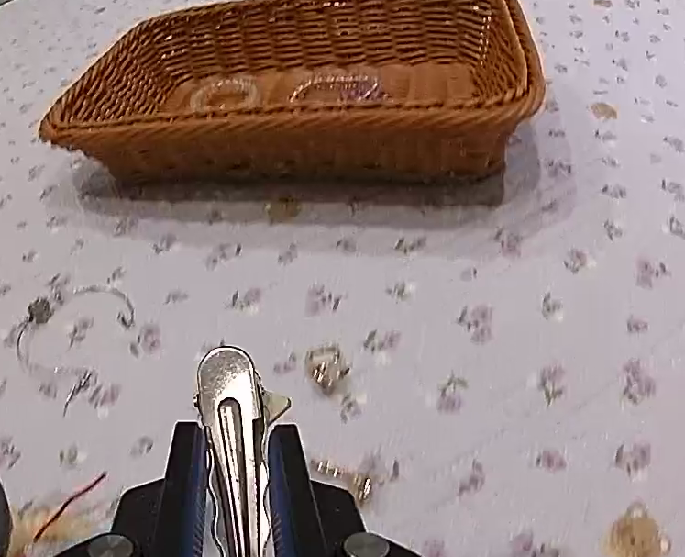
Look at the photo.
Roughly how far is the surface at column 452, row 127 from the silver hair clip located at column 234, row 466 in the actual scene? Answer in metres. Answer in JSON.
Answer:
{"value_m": 0.180}
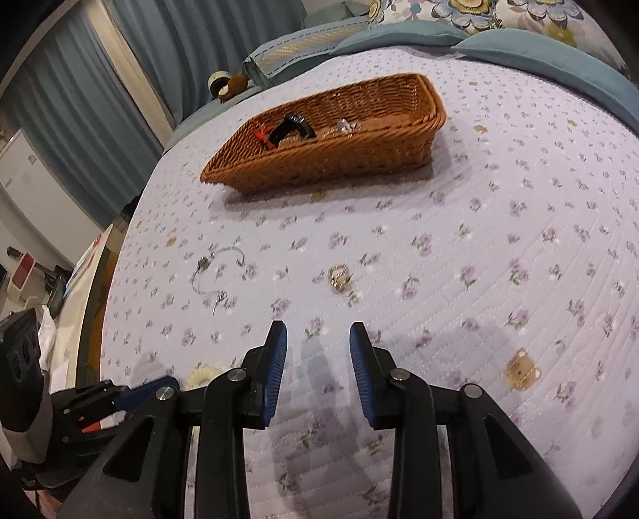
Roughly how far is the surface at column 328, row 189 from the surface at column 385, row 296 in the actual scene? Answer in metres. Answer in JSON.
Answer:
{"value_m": 0.141}
